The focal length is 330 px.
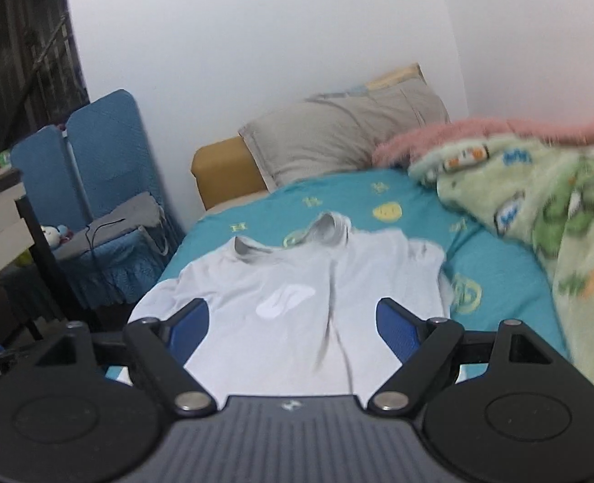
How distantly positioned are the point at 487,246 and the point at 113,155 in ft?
4.41

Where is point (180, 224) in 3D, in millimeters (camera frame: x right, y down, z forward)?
(-504, -71, 1404)

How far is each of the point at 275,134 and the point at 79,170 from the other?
887 mm

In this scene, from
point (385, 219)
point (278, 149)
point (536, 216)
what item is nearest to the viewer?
point (536, 216)

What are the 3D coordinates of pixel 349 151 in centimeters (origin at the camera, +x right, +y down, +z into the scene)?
(16.2, -27.6, 101.3)

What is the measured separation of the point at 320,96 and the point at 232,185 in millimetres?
432

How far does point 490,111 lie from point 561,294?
989 millimetres

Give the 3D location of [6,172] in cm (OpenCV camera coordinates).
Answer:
(-68.7, -14.9, 56.4)

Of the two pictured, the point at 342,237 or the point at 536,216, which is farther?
the point at 342,237

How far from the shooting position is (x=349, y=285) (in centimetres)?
49.6

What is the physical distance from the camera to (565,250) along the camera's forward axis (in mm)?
349

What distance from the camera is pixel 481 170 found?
585mm

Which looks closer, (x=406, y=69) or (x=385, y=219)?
(x=385, y=219)

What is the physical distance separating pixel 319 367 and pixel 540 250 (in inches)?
14.25

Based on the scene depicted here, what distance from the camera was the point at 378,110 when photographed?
1015mm

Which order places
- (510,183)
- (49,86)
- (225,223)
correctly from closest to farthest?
(510,183) < (225,223) < (49,86)

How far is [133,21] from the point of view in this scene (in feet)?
3.38

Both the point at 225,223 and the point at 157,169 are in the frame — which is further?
the point at 157,169

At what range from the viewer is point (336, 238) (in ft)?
1.97

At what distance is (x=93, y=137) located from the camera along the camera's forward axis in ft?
3.88

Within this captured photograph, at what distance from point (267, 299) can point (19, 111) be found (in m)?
1.73

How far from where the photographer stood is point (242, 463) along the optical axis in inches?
1.69

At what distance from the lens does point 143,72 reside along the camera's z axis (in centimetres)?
112.9
